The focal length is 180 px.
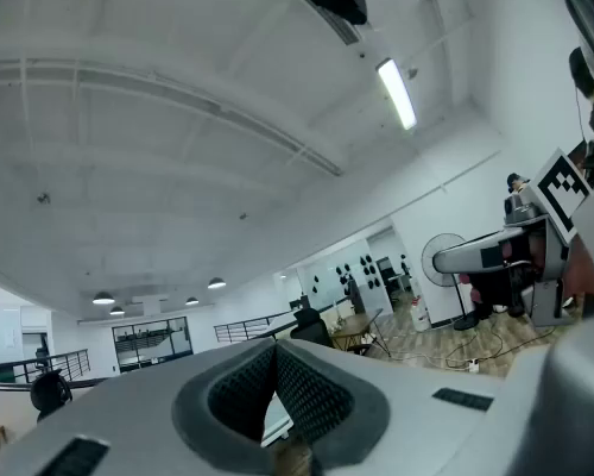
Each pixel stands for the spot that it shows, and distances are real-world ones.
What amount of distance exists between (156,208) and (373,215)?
415.3 cm

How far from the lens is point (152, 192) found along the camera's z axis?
7.924ft

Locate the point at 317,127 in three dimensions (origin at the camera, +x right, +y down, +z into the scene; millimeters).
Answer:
(357, -1726, 2626)

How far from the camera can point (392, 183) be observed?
322.6cm

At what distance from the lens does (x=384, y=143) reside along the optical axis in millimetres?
3321

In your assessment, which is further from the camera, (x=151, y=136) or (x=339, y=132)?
(x=339, y=132)

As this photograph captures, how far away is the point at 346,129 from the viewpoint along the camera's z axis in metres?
2.801

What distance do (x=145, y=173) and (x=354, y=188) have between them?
3.770 meters

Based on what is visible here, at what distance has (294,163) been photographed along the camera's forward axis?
331.3 centimetres

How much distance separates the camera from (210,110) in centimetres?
164.9

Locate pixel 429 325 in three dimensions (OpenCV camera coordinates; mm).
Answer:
(2413, 1496, 2679)

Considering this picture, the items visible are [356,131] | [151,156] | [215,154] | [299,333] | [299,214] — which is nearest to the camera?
[299,333]

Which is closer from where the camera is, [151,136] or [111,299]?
[151,136]

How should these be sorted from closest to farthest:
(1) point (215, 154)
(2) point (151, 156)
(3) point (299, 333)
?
(3) point (299, 333) < (2) point (151, 156) < (1) point (215, 154)

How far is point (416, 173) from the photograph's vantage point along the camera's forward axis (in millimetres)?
2965

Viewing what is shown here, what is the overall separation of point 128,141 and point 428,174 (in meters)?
4.623

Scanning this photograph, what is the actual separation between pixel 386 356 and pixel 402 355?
0.246m

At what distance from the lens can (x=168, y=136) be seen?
5.993 ft

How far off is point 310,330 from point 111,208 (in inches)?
145.84

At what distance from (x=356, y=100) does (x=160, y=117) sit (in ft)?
8.548

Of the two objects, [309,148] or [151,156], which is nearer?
[151,156]

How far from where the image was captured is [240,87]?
1604 millimetres

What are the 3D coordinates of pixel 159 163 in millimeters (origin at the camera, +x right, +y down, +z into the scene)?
(-1970, -1142, 2098)
